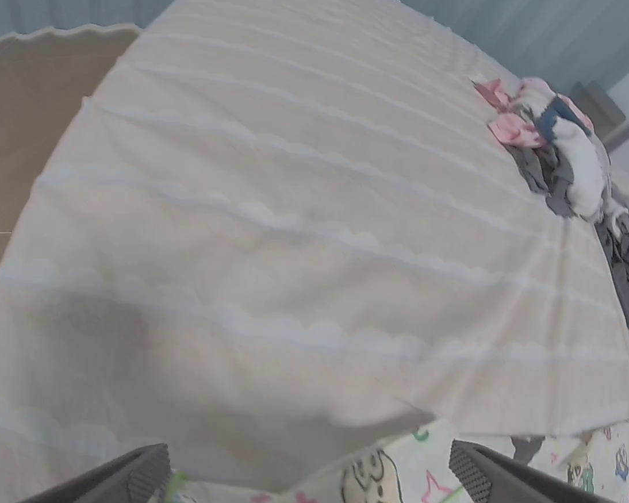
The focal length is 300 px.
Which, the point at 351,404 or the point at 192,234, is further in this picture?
the point at 192,234

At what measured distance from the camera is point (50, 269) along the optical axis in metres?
0.13

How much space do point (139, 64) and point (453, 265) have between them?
13.99 inches

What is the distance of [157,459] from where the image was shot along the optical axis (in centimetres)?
7.3

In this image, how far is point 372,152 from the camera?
281 millimetres

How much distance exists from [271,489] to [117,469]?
0.09 metres

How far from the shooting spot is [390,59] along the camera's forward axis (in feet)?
1.47

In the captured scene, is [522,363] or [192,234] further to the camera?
[522,363]

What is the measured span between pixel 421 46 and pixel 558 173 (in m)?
0.40

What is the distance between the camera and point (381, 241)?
0.23 metres

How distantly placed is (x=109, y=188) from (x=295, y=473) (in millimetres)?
202

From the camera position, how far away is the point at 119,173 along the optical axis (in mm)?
179

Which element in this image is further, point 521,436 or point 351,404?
point 521,436

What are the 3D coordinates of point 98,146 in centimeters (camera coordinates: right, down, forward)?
(-15.5, -8.2, 18.6)

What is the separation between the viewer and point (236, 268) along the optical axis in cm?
17.2

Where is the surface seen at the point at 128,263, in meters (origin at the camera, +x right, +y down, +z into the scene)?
(-0.104, 0.004, 0.150)

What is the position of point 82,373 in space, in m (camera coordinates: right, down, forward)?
(-0.114, 0.055, 0.113)

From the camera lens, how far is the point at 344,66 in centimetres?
37.0

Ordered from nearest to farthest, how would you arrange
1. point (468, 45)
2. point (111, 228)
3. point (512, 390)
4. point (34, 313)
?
point (34, 313) < point (111, 228) < point (512, 390) < point (468, 45)

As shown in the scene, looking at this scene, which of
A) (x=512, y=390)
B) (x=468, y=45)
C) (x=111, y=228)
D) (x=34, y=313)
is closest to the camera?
(x=34, y=313)

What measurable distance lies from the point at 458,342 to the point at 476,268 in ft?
0.28

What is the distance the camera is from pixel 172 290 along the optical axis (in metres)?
0.15

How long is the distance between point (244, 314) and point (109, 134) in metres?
0.17
